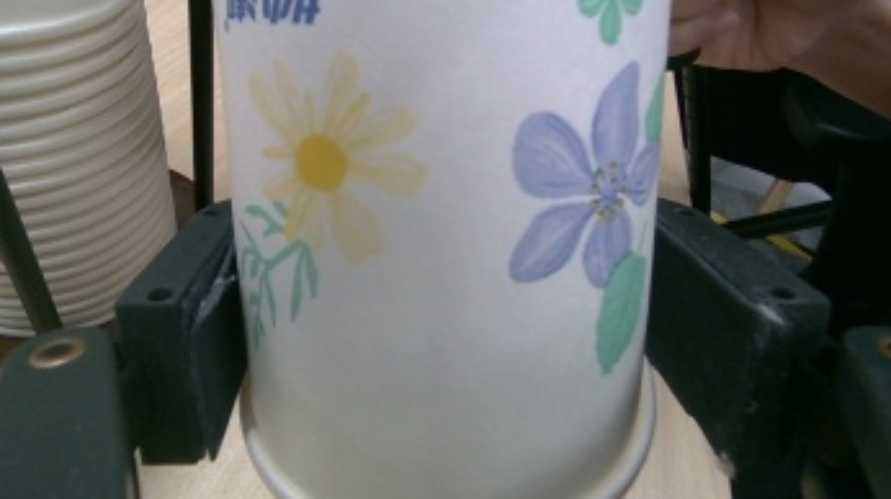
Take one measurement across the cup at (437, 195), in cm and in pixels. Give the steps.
Real size ≈ 4.5 cm
Opposite edges: (233, 195), (655, 195)
Size in the image = 655 − 233 = 422 px
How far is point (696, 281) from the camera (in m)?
0.066
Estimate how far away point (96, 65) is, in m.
0.127
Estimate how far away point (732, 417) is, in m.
0.062
